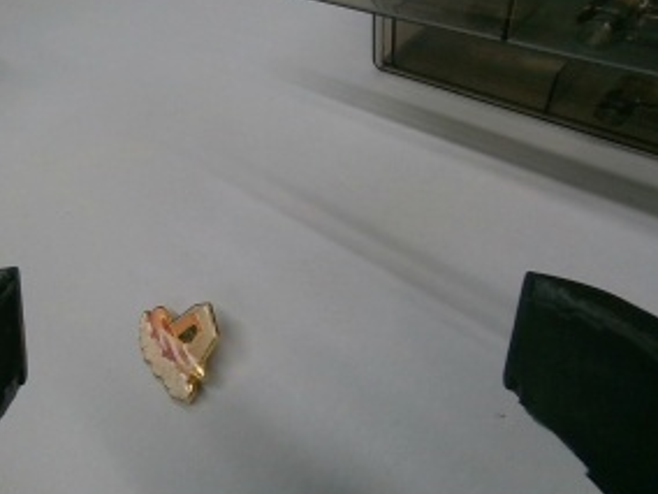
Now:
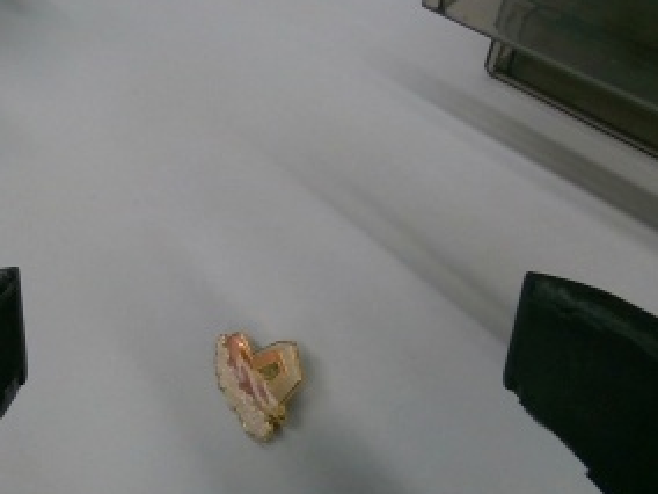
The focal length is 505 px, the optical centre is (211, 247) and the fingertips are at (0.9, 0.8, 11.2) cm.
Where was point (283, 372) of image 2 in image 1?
[200, 331]
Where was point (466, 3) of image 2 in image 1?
out of view
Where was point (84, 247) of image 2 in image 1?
[19, 257]
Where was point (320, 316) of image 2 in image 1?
[239, 284]
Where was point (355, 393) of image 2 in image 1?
[275, 348]
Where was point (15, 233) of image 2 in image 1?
out of view
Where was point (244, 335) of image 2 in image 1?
[165, 308]
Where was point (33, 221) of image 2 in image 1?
out of view
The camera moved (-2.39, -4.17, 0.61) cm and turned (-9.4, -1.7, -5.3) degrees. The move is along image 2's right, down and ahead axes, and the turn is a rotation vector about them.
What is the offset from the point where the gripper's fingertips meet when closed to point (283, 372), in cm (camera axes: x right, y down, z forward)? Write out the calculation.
Same point in image 1: (200, 331)
Lens distortion: small
With the camera's turn undone = (200, 331) rotated by (9.4, 1.7, 5.3) degrees = (211, 247)
Disparity in y = 247 − 372 = -125 px
Pixels from centre = 247 − 247 = 0 px
Depth = (focal length × move down − pixels from centre × move ahead) ÷ disparity = (505 × (-4.17) − 0 × 0.61) ÷ (-125) = (-2105.85 − 0) ÷ (-125) = -2105.85 ÷ (-125) = 16.8 cm
Right of the camera = (x − centre x) × depth ÷ focal length = (283 − 211) × 16.8 ÷ 505 = 2.4 cm
Down from the camera = (y − centre y) × depth ÷ focal length = (372 − 247) × 16.8 ÷ 505 = 4.2 cm
Offset = (right, down, depth) − fingertips = (2.4, 4.2, 16.8) − (0.9, 0.8, 11.2) = (1.5, 3.4, 5.6) cm
Would closing now pinch that exact spot? no
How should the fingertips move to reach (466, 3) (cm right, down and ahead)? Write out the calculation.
Same point in image 1: out of view, so can't triangulate
Depth ≈ 14.5 cm
Right of the camera = (x − centre x) × depth ÷ focal length = (466 − 211) × 14.5 ÷ 505 = 7.3 cm
Down from the camera = (y − centre y) × depth ÷ focal length = (3 − 247) × 14.5 ÷ 505 = -7.0 cm
Offset = (right, down, depth) − fingertips = (7.3, -7.0, 14.5) − (0.9, 0.8, 11.2) = (6.4, -7.8, 3.3) cm
Would closing now pinch that exact spot? no
